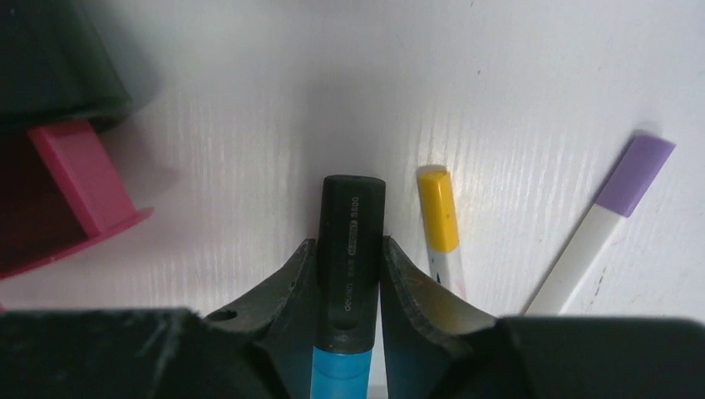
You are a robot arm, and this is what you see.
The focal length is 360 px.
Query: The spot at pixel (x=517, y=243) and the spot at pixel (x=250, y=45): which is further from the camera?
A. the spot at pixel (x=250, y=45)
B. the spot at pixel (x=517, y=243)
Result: B
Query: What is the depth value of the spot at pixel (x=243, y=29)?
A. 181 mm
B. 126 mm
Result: B
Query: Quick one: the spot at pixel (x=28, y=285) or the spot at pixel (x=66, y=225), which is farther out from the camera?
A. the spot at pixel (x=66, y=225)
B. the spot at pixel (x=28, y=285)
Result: B
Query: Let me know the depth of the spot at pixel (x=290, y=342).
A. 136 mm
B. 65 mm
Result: B
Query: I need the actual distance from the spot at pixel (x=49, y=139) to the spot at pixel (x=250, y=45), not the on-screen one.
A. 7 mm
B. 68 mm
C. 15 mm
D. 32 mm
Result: B
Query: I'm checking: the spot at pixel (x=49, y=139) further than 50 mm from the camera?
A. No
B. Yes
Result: B
